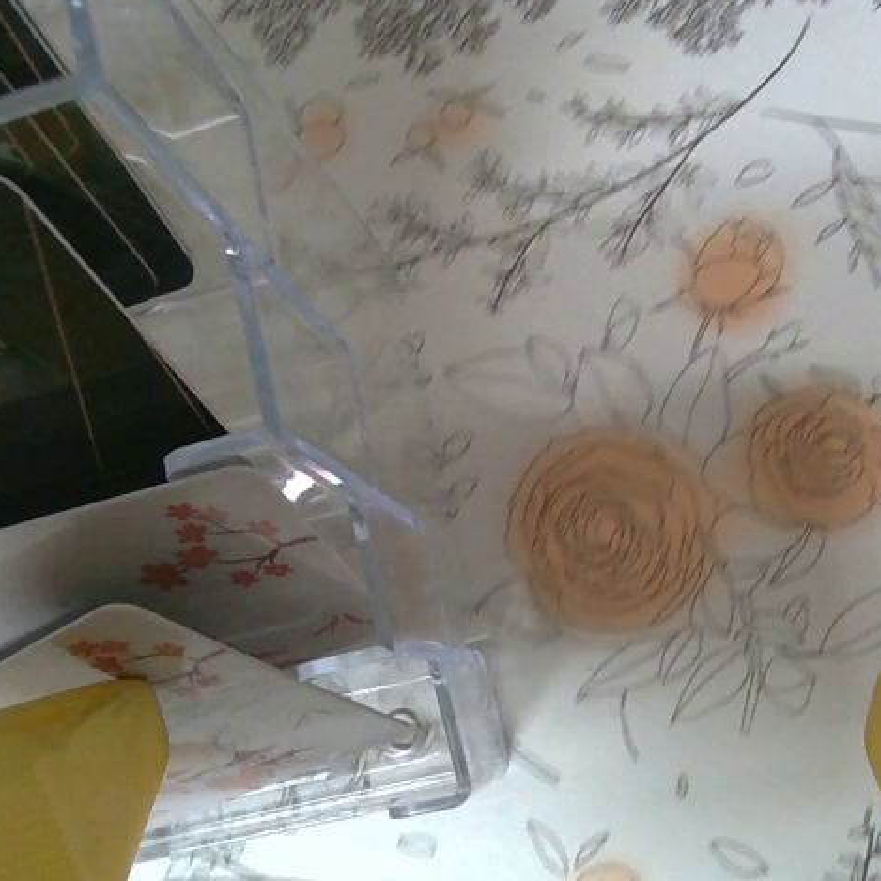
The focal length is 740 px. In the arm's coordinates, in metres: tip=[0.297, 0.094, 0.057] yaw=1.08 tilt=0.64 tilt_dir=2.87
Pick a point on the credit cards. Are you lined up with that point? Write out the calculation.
Credit cards: at (211, 543)
Where the gripper would land if lowered straight down: (551, 664)
Offset right in the image ≈ -0.033 m
Offset up in the image ≈ 0.021 m
Image right, in the arm's axes = (cos(yaw), sin(yaw)) = (cos(1.08), sin(1.08)) = (0.471, 0.882)
Image up, in the arm's axes = (-sin(yaw), cos(yaw)) = (-0.882, 0.471)
Move = offset right × image right + offset up × image up = -0.033 × (0.471, 0.882) + 0.021 × (-0.882, 0.471) = (-0.034, -0.019) m
Target = tip + move = (0.297, 0.094) + (-0.034, -0.019) = (0.263, 0.075) m
Length of the move = √((-0.034)² + (-0.019)²) = 0.039 m
Lined up (within 0.02 m)? 0.039 ≥ 0.02, so no
